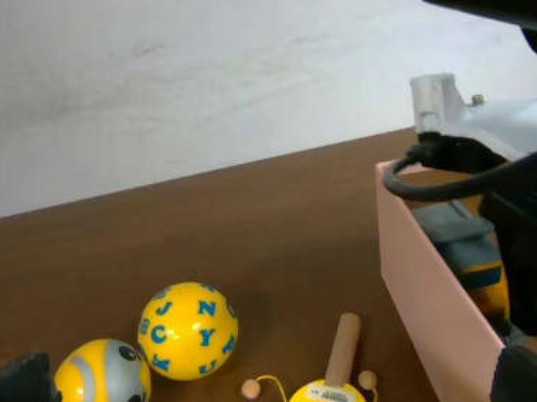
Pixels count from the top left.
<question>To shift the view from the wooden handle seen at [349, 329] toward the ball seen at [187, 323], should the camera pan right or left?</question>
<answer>left</answer>
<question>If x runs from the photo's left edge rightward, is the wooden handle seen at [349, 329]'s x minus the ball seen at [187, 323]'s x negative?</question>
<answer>no</answer>
